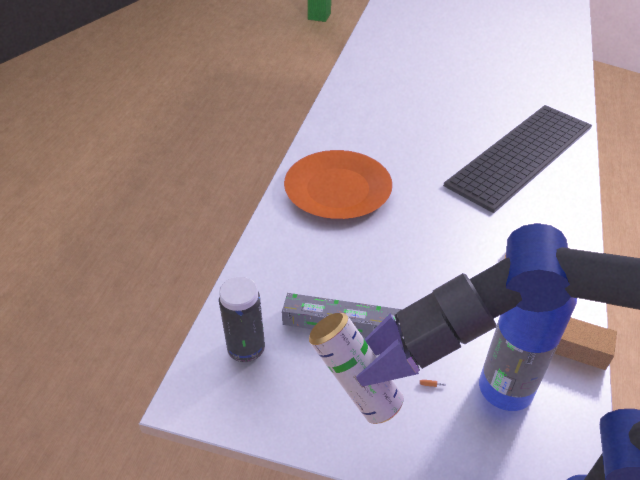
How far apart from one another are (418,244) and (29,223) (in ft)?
6.526

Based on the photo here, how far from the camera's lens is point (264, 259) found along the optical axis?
3.921 ft

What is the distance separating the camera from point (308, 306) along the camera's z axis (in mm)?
1063

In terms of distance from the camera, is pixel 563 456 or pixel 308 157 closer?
pixel 563 456

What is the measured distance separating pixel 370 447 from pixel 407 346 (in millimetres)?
317

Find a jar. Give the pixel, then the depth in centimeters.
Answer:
(242, 319), 94.1 centimeters

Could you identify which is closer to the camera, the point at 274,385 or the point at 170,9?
the point at 274,385

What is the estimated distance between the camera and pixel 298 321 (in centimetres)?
106.6

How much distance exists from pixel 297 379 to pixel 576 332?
46.7cm

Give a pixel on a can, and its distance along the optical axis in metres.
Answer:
[352, 362], 0.692 metres

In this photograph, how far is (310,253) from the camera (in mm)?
1207

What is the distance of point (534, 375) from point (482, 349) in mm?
155

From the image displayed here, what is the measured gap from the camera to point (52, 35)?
3.775 m

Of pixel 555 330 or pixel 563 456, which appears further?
pixel 563 456

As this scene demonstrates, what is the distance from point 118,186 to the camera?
2788mm

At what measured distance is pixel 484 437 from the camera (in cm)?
93.1

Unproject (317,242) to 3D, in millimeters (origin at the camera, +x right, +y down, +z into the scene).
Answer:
(-5, 5, 1229)

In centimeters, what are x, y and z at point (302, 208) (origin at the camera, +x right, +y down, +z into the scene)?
(-3.6, -6.5, 127.3)

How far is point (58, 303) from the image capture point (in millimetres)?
2300
